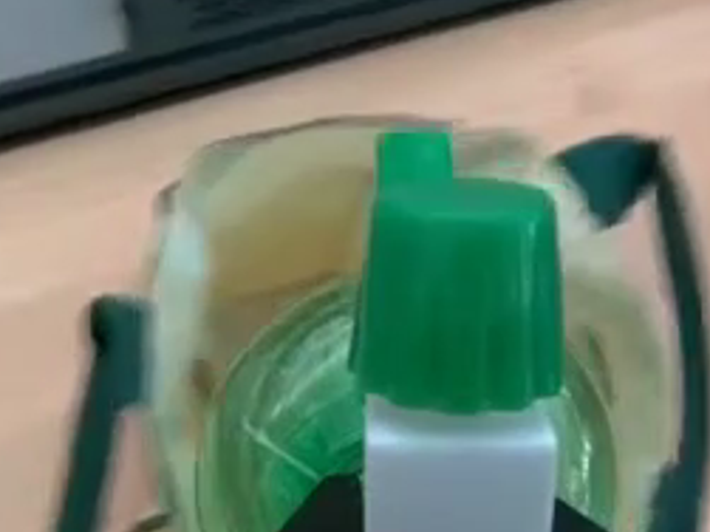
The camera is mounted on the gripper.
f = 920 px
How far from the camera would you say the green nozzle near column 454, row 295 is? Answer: 68 mm
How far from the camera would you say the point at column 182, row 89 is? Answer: 393 mm
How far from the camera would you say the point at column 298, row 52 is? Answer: 412 mm
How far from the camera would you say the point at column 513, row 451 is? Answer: 68 mm
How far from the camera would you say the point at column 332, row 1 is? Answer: 417 mm
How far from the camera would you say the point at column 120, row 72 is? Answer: 380 mm
